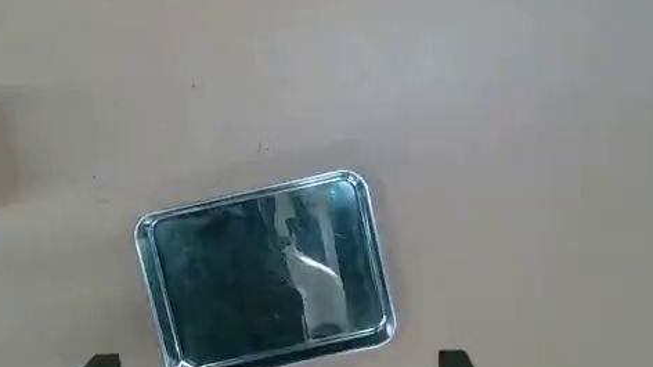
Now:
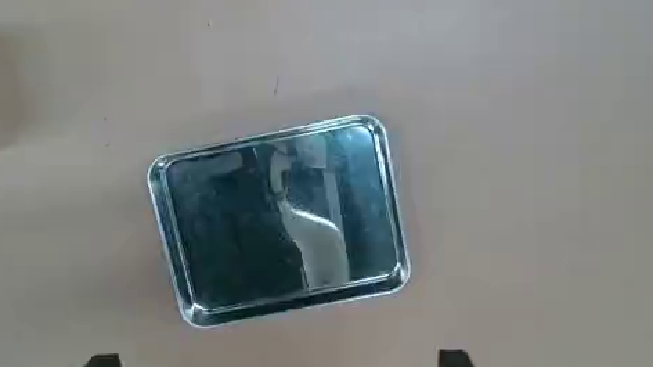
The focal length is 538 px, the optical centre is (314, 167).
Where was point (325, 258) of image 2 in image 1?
[312, 312]
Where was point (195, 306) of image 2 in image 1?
[182, 364]
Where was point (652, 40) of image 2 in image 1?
[625, 92]
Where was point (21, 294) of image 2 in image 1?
[10, 353]
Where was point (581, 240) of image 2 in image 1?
[567, 289]
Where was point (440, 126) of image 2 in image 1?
[422, 179]
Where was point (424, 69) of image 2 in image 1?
[404, 125]
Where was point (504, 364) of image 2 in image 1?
out of view
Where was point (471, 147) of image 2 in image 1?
[453, 199]
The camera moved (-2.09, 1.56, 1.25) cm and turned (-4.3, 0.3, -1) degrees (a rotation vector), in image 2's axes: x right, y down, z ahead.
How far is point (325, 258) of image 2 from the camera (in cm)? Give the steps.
Match in image 1: (312, 312)
Lens distortion: small
With the camera's turn undone = (312, 312) rotated by (4.3, -0.3, 1) degrees = (307, 269)
Parallax in x = 307 − 325 = -18 px
Pixels from centre = 307 − 314 = -7 px
Depth = (focal length × move right − pixels from centre × move ahead) / parallax = (538 × (-2.09) − (-7) × 1.25) / (-18) = (-1124.42 − (-8.75)) / (-18) = -1115.67 / (-18) = 62.0 cm
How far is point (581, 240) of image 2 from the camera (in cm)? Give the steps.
Match in image 1: (567, 289)
Lens distortion: small
With the camera's turn undone = (567, 289) rotated by (4.3, -0.3, 1) degrees = (558, 251)
Parallax in x = 558 − 581 = -23 px
Pixels from centre = 558 − 314 = 244 px
Depth = (focal length × move right − pixels from centre × move ahead) / parallax = (538 × (-2.09) − 244 × 1.25) / (-23) = (-1124.42 − 305) / (-23) = -1429.42 / (-23) = 62.1 cm
